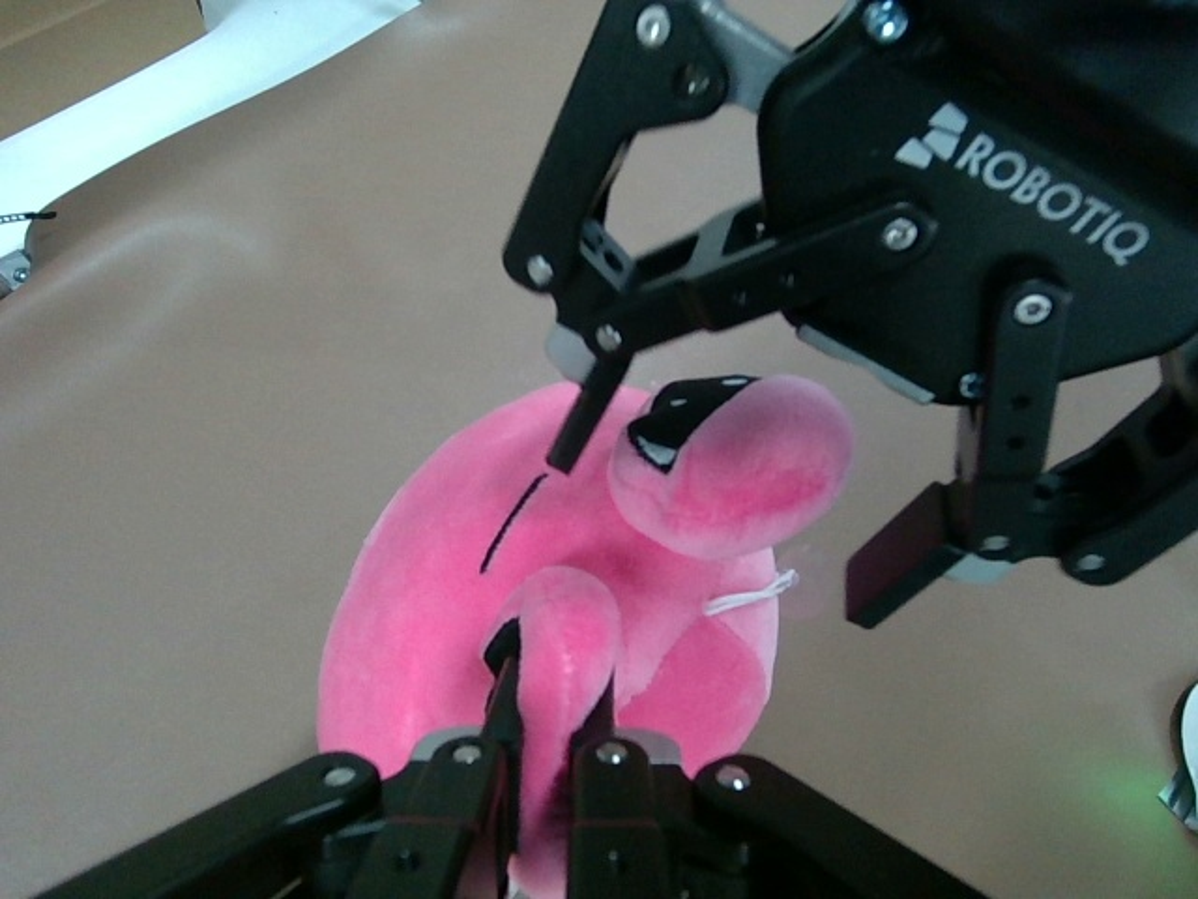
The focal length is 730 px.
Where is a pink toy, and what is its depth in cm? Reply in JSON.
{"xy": [629, 562], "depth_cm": 16.6}
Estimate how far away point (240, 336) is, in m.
0.56
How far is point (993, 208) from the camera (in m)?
0.12
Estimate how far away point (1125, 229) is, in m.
0.11
